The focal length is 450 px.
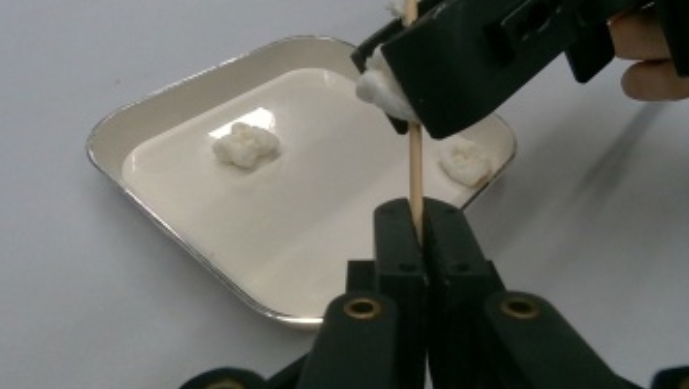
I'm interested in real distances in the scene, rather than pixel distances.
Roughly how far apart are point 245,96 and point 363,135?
0.07 metres

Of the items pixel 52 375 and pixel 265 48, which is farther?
pixel 265 48

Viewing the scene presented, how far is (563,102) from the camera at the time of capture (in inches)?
10.49

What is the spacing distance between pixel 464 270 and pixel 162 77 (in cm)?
24.2

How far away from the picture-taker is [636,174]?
0.724ft

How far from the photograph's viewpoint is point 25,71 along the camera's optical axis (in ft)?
0.87

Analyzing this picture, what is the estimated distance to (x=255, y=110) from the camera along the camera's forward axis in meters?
0.24

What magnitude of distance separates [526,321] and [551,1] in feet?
0.23

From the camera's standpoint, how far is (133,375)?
0.14 meters

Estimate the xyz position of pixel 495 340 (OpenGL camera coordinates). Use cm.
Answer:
(2.2, -2.1, -6.3)

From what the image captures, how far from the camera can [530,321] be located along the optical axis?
0.06 meters

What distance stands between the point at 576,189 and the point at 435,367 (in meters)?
0.17

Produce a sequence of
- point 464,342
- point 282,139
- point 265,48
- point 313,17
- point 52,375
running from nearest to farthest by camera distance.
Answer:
point 464,342 < point 52,375 < point 282,139 < point 265,48 < point 313,17

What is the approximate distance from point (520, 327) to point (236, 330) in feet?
0.38

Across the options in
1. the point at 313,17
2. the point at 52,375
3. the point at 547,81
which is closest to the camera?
the point at 52,375

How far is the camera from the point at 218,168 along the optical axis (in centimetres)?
21.0

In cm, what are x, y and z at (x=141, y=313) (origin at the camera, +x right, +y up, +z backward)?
(-7.0, -4.2, -15.8)

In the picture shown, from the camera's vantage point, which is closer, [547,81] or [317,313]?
[317,313]

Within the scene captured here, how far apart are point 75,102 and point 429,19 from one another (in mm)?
223

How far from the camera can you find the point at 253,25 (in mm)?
319

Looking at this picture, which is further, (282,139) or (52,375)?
(282,139)

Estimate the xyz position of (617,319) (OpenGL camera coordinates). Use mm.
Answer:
(102, -47, -161)

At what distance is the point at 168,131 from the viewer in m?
0.23
